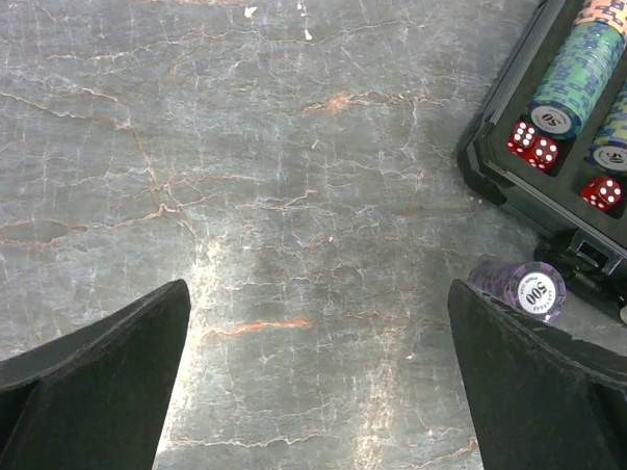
**I wonder if the point at (x=35, y=401) is further away from the camera than the point at (x=157, y=170). Answer yes or no.**
No.

**I wonder if the point at (x=219, y=96) is further away from the camera than the point at (x=622, y=448). Answer yes or no.**
Yes.

**I wonder if the point at (x=373, y=23) is further away from the camera than the point at (x=128, y=394). Answer yes or no.**
Yes.

**What distance is the point at (x=104, y=129) from the camera at in cm? A rough figure will do.**
33

**What's the 3D distance the point at (x=622, y=448) to the point at (x=35, y=401) in cm? A rough figure will do.**
9

